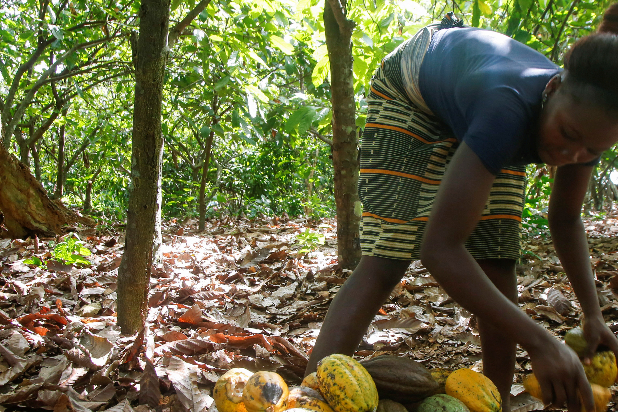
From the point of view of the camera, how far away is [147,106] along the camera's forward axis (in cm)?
210

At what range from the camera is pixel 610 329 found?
249 cm

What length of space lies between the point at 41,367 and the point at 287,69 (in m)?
4.45

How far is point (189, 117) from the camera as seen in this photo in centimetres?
666

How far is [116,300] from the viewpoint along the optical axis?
2875mm

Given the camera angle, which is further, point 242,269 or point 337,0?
point 242,269

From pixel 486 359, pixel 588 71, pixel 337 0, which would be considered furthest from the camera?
pixel 337 0

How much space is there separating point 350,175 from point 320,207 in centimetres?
440

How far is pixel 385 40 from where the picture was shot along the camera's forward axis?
3405mm

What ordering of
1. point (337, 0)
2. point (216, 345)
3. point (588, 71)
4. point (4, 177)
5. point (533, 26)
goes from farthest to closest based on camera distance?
1. point (4, 177)
2. point (533, 26)
3. point (337, 0)
4. point (216, 345)
5. point (588, 71)

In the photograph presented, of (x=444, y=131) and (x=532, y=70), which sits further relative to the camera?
(x=444, y=131)

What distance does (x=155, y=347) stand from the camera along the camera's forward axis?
91.0 inches

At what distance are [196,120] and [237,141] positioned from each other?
1689mm

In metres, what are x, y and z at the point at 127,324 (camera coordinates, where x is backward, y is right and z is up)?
(-2.26, -0.66, -0.44)

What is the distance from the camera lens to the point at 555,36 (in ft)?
11.4

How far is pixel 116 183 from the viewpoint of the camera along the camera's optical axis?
9939mm

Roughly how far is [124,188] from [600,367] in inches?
355

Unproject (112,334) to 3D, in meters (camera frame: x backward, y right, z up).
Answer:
(-2.28, -0.71, -0.48)

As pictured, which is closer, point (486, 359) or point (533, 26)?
point (486, 359)

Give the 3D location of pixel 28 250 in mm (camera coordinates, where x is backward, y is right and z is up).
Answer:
(-4205, -1854, -297)

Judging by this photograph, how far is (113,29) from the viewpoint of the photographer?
6729mm

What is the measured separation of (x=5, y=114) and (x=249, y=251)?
3.38 m

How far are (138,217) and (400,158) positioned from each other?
3.20ft
